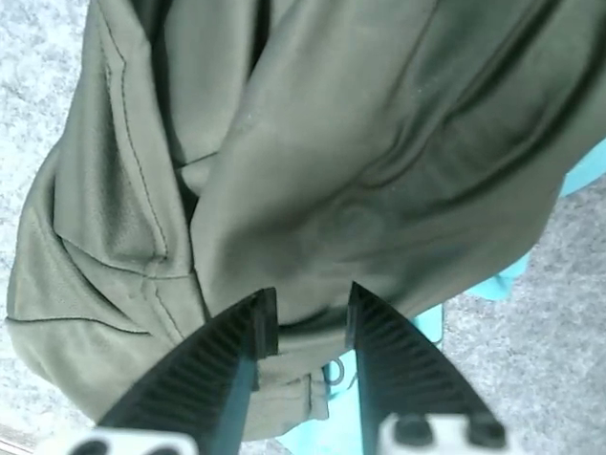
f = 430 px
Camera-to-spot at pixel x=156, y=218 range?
about 123mm
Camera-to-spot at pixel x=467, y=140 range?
about 118mm
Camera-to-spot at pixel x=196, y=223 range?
about 117mm
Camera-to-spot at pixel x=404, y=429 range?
about 74mm
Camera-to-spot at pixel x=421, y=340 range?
about 102mm
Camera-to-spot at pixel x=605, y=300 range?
about 188mm
